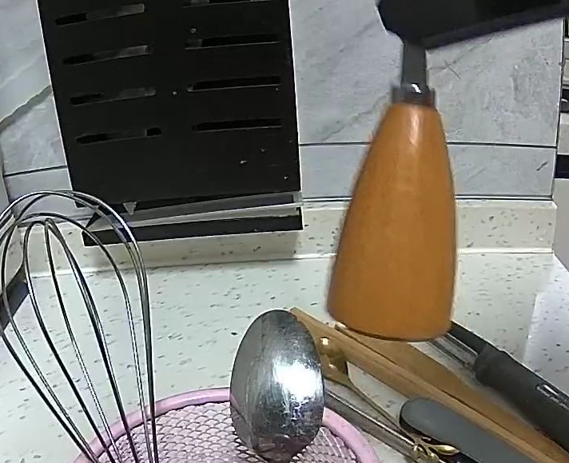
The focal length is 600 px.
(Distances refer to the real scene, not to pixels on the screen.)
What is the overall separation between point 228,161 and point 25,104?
171mm

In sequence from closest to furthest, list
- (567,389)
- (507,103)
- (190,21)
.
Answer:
(567,389) < (190,21) < (507,103)

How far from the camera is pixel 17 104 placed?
1.391 ft

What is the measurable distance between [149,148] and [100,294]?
0.12 m

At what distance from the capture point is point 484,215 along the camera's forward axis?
0.46 meters

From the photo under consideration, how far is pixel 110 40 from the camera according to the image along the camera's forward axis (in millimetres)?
363

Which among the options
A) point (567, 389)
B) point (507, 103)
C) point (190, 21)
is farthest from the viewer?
point (507, 103)

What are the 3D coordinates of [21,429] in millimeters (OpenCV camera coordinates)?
(-148, 108, 298)

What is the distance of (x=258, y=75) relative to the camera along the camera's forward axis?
377mm

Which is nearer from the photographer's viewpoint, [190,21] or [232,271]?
[190,21]

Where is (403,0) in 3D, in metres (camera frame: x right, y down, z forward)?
(0.028, -0.055, 0.130)

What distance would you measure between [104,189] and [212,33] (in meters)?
0.13

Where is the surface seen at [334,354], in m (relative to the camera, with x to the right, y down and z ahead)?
(0.029, 0.070, 0.339)

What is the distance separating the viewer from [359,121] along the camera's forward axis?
0.45 metres

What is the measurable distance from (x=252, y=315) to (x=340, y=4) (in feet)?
0.76

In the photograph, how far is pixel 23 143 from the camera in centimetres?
43.9

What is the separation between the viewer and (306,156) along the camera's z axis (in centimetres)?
45.4

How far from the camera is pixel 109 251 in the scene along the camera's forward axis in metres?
0.46

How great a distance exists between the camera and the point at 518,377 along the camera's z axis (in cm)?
30.1

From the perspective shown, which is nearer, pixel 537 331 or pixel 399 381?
pixel 399 381

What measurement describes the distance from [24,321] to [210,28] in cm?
24.5

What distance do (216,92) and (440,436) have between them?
9.77 inches

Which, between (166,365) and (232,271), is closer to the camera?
(166,365)
